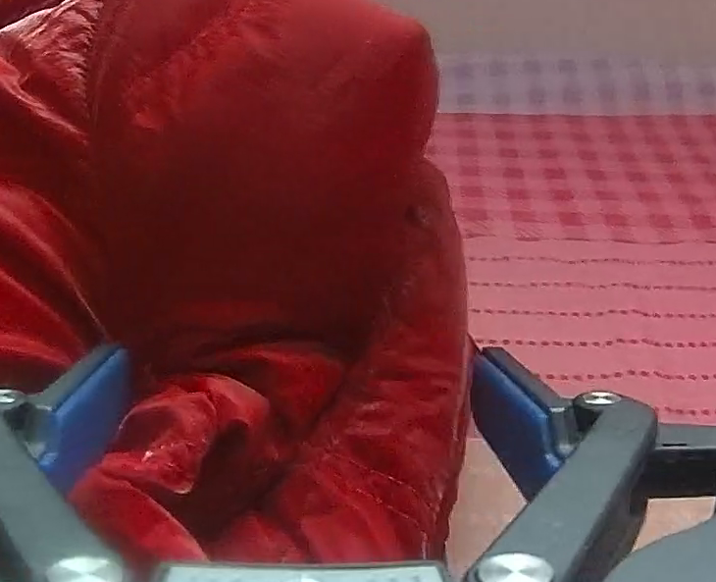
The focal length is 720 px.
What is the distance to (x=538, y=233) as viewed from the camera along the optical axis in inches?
15.21

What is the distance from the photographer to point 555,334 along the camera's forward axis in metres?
0.317

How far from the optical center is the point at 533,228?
1.285ft

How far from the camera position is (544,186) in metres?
0.427

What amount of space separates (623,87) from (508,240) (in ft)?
0.701

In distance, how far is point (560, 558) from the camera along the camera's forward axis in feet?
0.208

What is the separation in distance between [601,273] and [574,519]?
300 mm

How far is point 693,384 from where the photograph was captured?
0.927ft

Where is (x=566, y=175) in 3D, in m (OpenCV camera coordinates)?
(0.127, -0.068, 0.438)

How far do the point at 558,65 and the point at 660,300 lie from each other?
0.261 meters

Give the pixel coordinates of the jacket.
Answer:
[134, 140]

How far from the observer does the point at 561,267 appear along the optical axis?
0.358m

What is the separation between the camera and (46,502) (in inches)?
2.73

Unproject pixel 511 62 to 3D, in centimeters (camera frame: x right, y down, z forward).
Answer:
(11.8, -16.9, 53.4)

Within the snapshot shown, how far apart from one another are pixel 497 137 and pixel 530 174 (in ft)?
0.192
